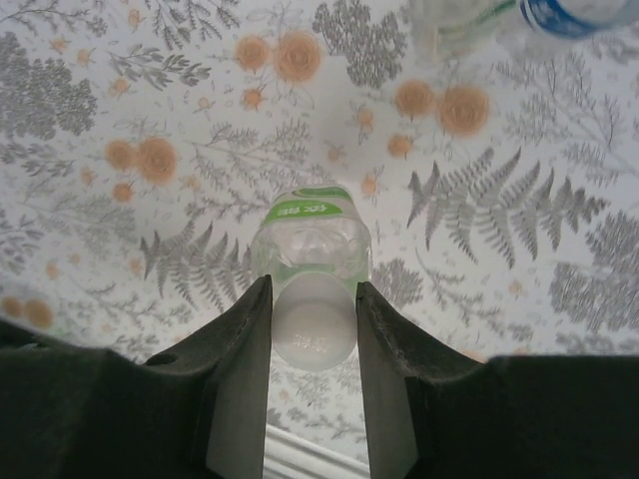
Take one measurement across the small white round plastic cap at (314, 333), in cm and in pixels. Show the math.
Real size ≈ 3.5 cm
Opposite edges: (314, 272), (314, 370)
Apparent size = 370 - 272 = 98 px
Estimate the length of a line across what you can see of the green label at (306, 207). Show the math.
Real size ≈ 3.2 cm
Opposite edges: (267, 213), (334, 204)
Apparent size = √((334 - 267)² + (213 - 204)²) = 68 px
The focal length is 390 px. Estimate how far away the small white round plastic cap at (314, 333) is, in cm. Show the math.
Depth = focal length · real size / apparent size = 390 · 3.5 / 98 = 13.9 cm
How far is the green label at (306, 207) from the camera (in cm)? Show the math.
Depth = focal length · real size / apparent size = 390 · 3.2 / 68 = 18.4 cm
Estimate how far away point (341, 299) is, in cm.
13.9
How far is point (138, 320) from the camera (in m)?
0.45
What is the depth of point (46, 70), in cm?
39.5
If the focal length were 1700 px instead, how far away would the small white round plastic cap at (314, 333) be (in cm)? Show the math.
Depth = focal length · real size / apparent size = 1700 · 3.5 / 98 = 60.7 cm
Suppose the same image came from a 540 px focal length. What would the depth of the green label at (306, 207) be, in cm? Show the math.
Depth = focal length · real size / apparent size = 540 · 3.2 / 68 = 25.4 cm
